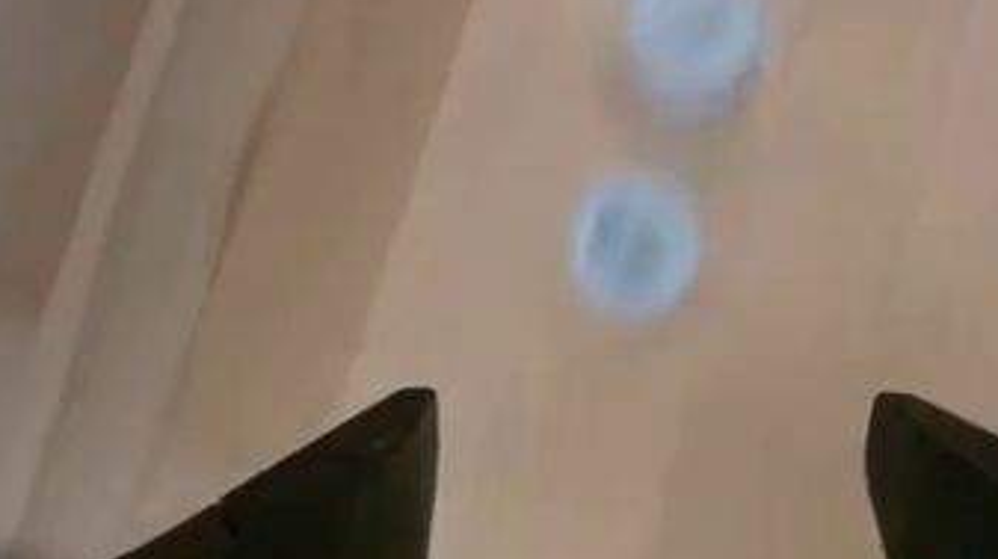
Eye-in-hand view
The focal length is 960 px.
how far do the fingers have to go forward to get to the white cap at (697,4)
13.8 centimeters in the pointing direction.
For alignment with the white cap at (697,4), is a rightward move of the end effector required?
yes
